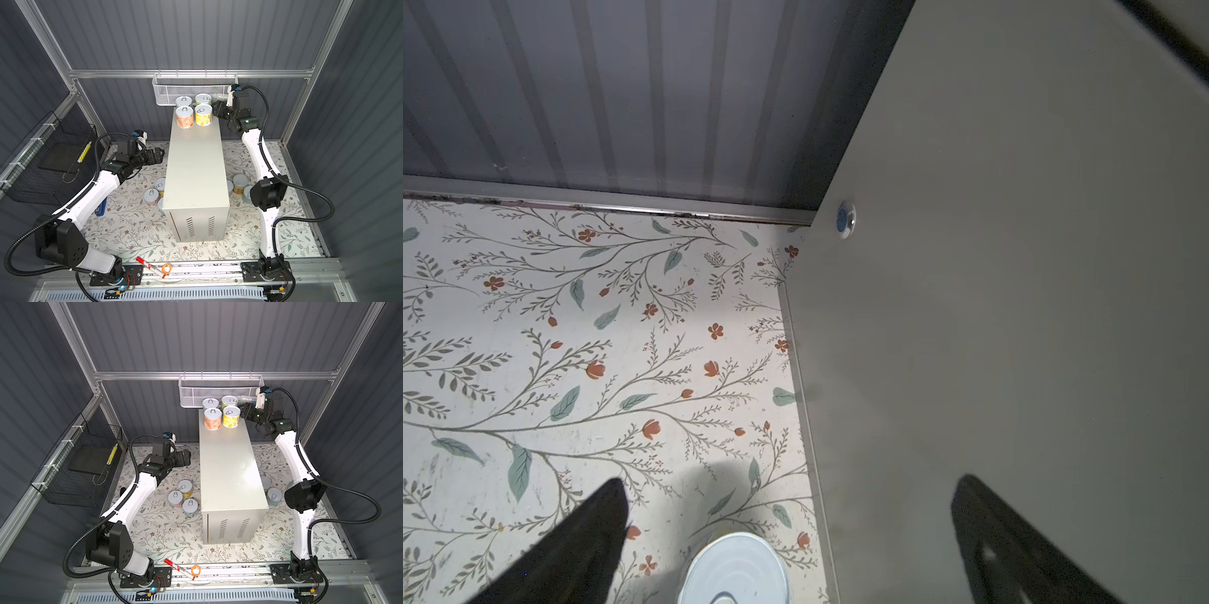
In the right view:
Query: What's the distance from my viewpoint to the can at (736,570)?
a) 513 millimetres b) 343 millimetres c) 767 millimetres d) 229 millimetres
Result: d
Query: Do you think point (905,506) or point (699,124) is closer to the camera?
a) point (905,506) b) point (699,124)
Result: a
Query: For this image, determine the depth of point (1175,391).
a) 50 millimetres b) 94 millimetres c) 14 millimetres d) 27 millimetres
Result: b
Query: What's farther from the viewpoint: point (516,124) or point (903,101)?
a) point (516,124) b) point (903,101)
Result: a
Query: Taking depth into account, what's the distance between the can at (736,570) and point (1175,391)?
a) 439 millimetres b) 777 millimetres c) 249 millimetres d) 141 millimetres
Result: c
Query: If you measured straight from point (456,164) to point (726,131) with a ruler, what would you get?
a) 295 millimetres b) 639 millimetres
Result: a
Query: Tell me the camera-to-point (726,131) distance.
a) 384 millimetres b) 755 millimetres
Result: a
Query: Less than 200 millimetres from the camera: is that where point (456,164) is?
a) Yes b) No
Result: b
